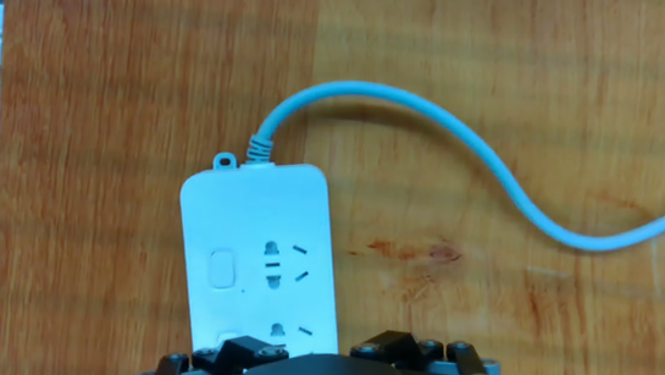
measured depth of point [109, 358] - 12.1 in
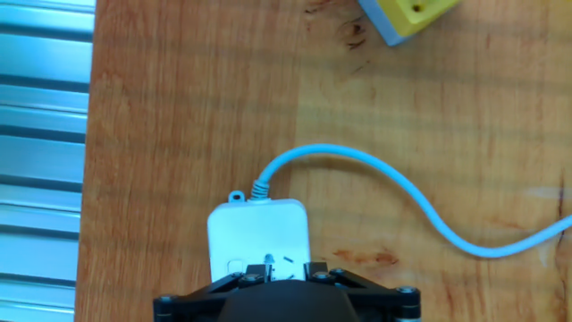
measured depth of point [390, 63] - 12.6 in
